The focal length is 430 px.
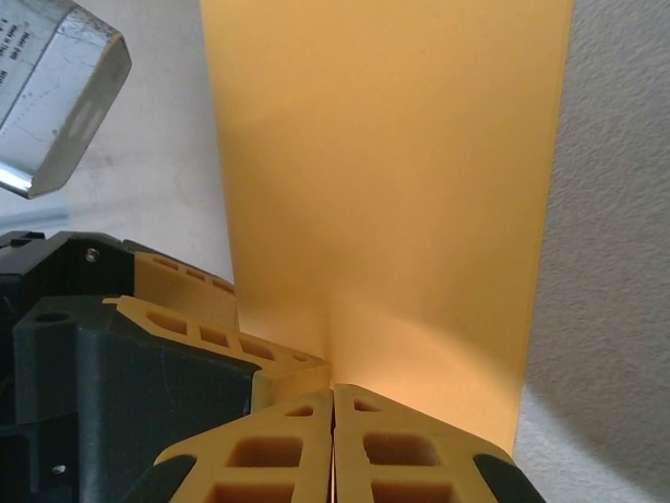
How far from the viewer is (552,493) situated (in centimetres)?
9.1

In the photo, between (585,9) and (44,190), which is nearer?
(585,9)

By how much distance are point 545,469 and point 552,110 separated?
73 mm

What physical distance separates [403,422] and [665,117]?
62 millimetres

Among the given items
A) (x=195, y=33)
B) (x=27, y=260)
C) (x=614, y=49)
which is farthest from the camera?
(x=195, y=33)

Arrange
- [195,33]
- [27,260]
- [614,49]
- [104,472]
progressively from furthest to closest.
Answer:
1. [195,33]
2. [27,260]
3. [104,472]
4. [614,49]

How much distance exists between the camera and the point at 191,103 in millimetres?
184

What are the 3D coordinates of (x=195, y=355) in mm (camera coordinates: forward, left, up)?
(89, 29, -22)

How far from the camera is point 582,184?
0.238ft

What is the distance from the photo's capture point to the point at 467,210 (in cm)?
9.1

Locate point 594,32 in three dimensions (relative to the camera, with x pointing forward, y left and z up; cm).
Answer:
(6.6, -4.0, 3.4)

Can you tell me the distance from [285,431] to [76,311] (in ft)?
0.17

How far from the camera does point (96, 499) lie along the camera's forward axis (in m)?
0.09

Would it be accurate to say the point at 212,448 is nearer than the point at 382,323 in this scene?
Yes

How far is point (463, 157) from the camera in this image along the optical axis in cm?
8.9

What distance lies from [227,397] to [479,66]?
3.32 inches

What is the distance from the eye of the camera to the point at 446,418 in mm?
111

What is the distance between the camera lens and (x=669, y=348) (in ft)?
0.23

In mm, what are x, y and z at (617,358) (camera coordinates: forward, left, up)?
(75, -49, -19)

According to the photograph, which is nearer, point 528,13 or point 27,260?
point 528,13

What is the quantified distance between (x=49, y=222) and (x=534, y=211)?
649mm

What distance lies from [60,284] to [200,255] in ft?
0.30

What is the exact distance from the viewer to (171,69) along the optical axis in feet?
0.63
